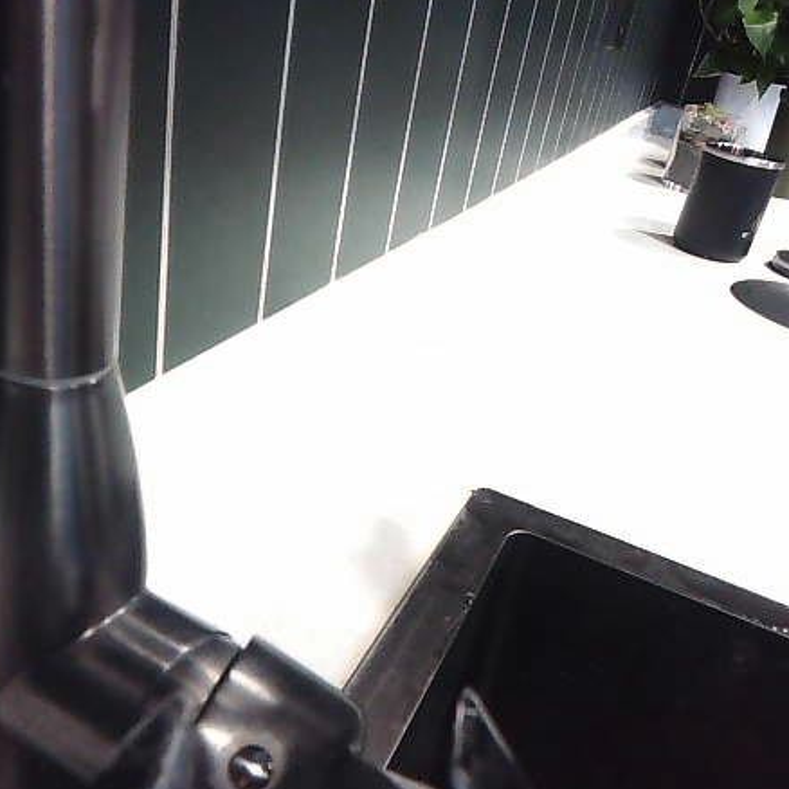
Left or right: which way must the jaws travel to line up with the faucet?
Left.
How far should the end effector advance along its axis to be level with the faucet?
2.5 in.
